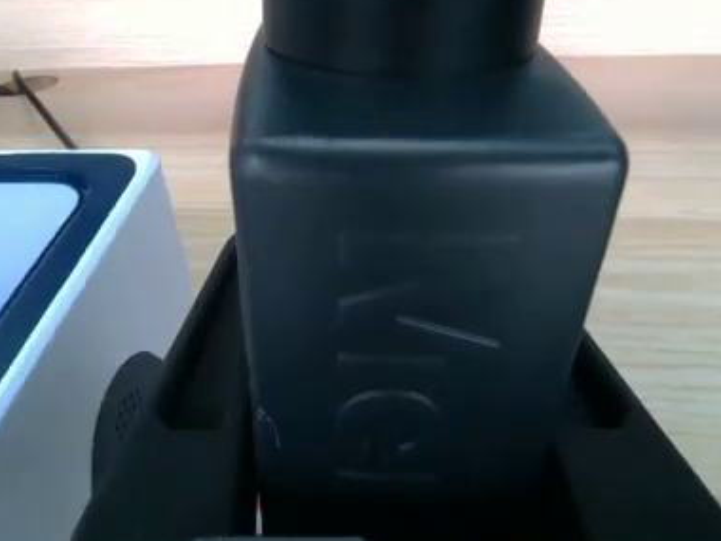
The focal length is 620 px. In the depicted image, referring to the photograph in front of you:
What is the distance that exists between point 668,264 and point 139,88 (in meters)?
0.336

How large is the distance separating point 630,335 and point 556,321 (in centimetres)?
13.2

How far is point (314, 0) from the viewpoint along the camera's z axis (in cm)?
6.1

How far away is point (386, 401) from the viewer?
0.226 ft

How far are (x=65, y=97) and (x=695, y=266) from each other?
1.230 ft

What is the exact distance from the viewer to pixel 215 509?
0.067 m

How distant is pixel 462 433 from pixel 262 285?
1.17 inches

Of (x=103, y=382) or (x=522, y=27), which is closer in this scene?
(x=522, y=27)

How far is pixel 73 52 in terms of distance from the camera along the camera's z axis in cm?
43.7

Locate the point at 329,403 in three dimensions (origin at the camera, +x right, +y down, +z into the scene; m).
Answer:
(-0.004, 0.015, 0.069)

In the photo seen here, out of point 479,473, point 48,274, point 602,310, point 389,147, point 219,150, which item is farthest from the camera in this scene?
point 219,150

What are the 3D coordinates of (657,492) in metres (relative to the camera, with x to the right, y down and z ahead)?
(0.034, 0.026, 0.073)

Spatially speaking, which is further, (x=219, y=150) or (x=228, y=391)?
(x=219, y=150)

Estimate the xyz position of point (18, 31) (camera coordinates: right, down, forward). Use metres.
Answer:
(-0.249, -0.174, 0.432)

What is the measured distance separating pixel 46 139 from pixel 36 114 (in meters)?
0.045

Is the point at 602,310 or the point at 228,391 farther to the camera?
the point at 602,310

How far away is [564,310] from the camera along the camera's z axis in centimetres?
6.3

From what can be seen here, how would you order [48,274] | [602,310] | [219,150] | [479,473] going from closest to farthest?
[479,473] < [48,274] < [602,310] < [219,150]

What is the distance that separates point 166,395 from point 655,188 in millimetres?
224

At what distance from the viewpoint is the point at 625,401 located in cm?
8.7

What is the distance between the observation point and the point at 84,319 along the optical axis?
11.5cm

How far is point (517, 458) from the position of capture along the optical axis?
7.5 cm

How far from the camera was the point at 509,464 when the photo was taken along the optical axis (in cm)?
7.5
